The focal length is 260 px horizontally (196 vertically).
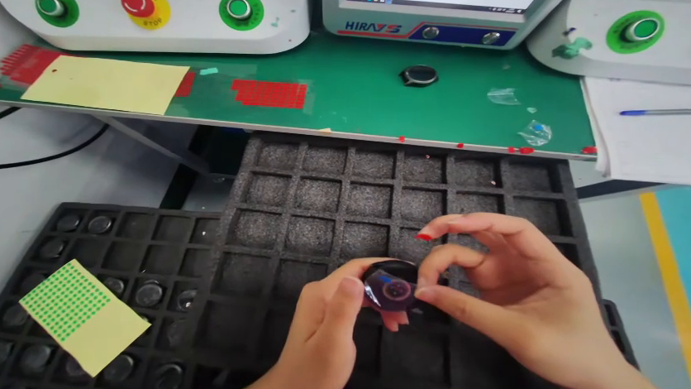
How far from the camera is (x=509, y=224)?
0.517 ft

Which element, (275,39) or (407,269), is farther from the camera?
(275,39)

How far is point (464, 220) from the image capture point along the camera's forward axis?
162 mm

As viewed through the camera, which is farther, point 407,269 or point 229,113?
point 229,113

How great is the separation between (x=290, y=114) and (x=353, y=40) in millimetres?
200

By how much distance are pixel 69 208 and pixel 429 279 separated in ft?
2.19

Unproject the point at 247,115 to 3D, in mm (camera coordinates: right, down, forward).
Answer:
(-131, -139, 328)

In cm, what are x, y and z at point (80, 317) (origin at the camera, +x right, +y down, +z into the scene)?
(-43.5, 26.5, 42.8)

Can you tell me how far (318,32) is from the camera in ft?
1.26

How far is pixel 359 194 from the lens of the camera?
362 millimetres

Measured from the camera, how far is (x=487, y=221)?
15.9cm

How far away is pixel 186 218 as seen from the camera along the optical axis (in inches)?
18.88

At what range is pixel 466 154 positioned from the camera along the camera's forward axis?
1.228 feet

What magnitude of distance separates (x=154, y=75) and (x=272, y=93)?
0.17 m

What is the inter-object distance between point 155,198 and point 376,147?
794 millimetres

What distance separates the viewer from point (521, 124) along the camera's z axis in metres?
0.34

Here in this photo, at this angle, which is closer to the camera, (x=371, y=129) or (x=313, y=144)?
(x=371, y=129)

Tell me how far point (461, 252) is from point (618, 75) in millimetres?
428

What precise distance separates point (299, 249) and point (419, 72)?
34.7 cm

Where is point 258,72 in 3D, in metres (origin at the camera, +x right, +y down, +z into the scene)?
(-0.126, -0.231, 0.347)

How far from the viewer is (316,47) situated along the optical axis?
372mm
